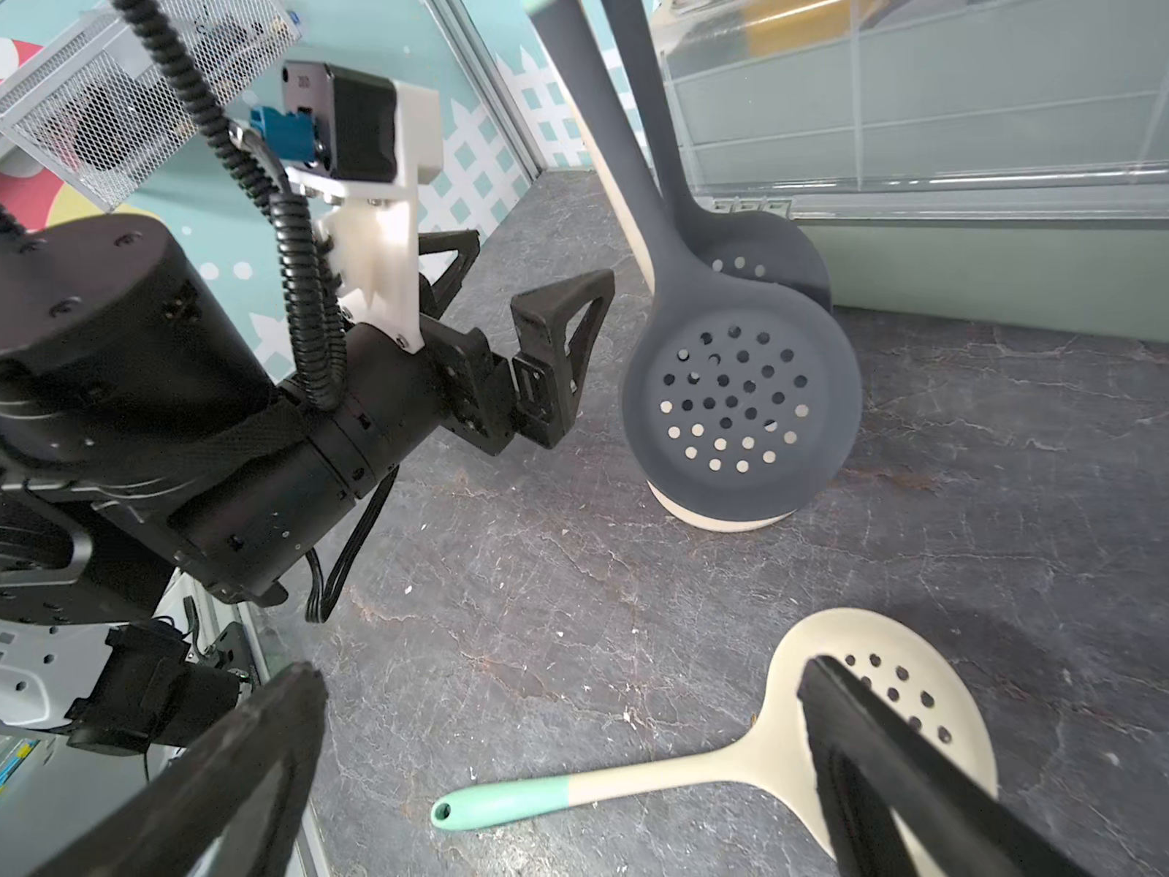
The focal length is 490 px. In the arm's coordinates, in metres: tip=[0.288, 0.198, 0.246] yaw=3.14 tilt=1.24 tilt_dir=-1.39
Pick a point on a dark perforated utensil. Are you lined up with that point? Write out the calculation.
Dark perforated utensil: pixel (741, 381)
Where the gripper would land, going straight down: (777, 824)
Error right in the picture ≈ 0.049 m, after correcting for the viewing angle (in raw pixels, the point is left of the landing spot)
Error up in the picture ≈ 0.141 m
Picture right, in the arm's axes = (cos(yaw), sin(yaw)) = (cos(3.14), sin(3.14)) = (-1.000, 0.002)
Picture up, in the arm's axes = (-sin(yaw), cos(yaw)) = (-0.002, -1.000)
Move = error right * picture right + error up * picture up = 0.049 * (-1.000, 0.002) + 0.141 * (-0.002, -1.000) = (-0.049, -0.141) m
Goal = tip + move = (0.288, 0.198) + (-0.049, -0.141) = (0.239, 0.057) m
Length of the move = sqrt((-0.049)^2 + (-0.141)^2) = 0.149 m
Lined up (within 0.02 m)? 0.149 >= 0.02, so no
